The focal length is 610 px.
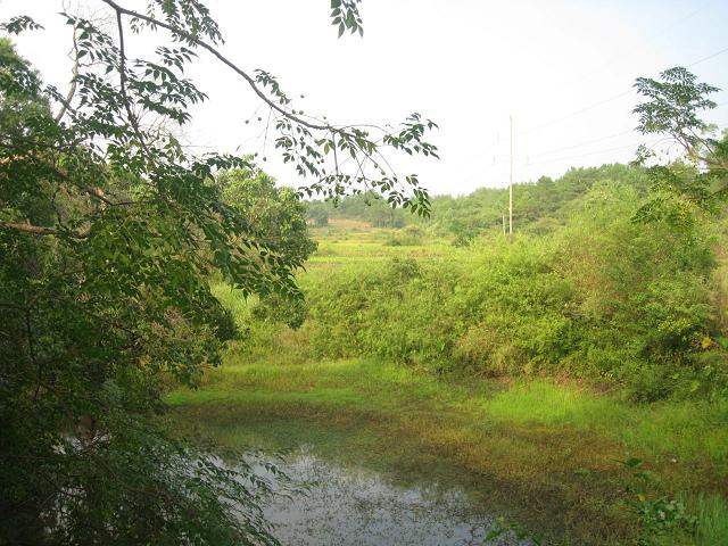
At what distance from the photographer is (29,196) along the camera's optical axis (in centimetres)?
368

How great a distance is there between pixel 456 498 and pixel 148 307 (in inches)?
204

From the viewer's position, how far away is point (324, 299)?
653 inches

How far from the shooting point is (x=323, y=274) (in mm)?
17422

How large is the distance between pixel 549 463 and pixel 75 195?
21.4 ft

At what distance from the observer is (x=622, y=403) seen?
33.8ft

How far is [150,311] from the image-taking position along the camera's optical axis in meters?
3.45

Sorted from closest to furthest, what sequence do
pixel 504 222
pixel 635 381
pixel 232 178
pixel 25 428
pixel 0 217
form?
pixel 25 428
pixel 0 217
pixel 635 381
pixel 232 178
pixel 504 222

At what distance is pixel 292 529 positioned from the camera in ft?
21.2

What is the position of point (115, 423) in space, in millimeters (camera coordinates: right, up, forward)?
(-1163, -705, 2852)

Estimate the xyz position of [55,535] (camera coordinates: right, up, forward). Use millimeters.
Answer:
(-1423, -1208, 2809)

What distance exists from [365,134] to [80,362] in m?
1.84

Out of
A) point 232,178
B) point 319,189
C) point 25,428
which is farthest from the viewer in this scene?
point 232,178

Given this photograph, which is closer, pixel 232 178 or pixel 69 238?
pixel 69 238

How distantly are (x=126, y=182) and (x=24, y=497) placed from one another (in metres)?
3.04

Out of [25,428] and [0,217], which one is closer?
[25,428]

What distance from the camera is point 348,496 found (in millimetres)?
7457

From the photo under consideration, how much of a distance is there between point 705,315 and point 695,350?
911 mm

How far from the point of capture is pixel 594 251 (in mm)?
11914

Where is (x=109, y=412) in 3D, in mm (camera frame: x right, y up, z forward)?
(-1197, -656, 2869)

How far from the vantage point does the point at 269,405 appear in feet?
38.0

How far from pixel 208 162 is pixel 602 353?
398 inches

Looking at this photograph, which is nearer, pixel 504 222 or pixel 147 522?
pixel 147 522
